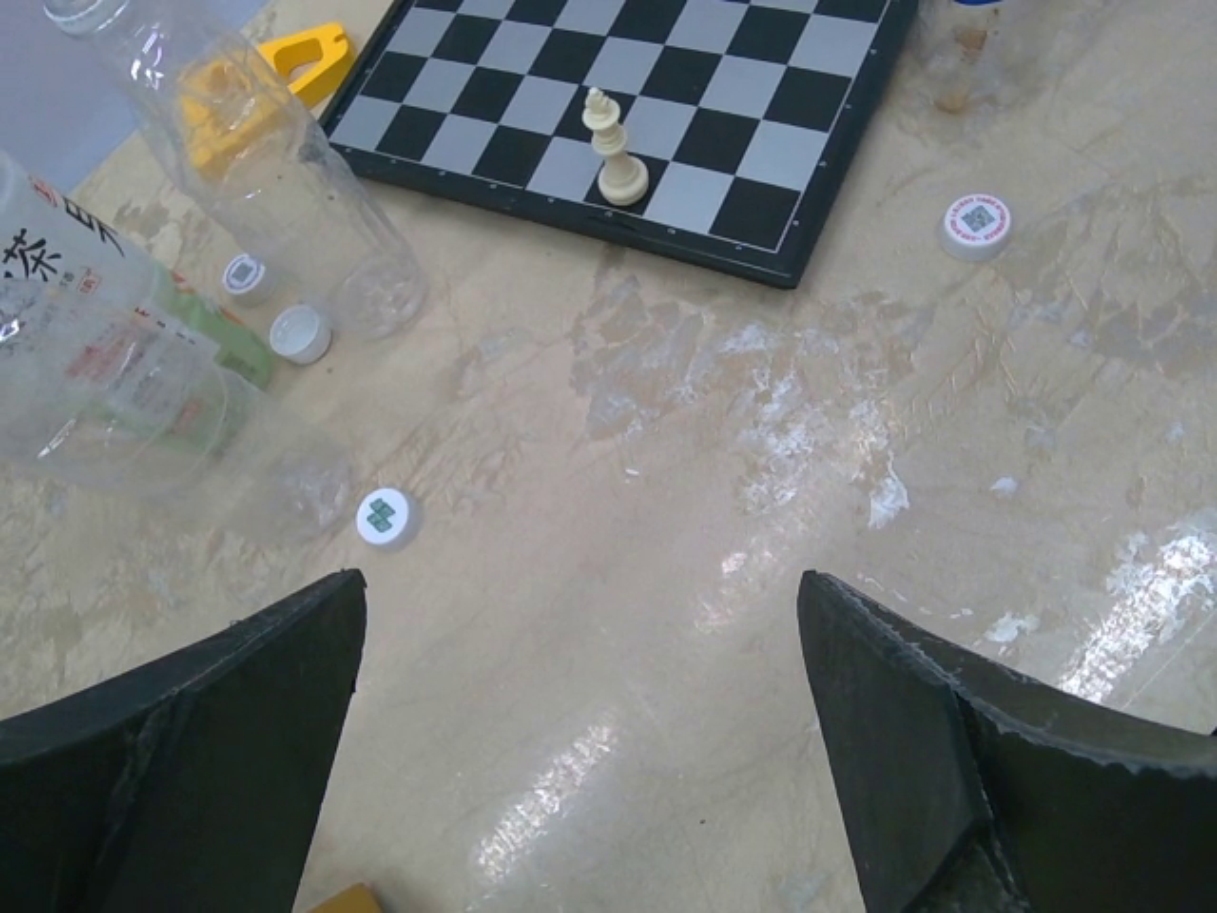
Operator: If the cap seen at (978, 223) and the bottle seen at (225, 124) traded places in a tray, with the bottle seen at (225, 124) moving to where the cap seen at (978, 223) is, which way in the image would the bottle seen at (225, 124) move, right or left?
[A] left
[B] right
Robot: B
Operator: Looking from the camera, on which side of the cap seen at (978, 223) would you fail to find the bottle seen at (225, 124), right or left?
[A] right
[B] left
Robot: A
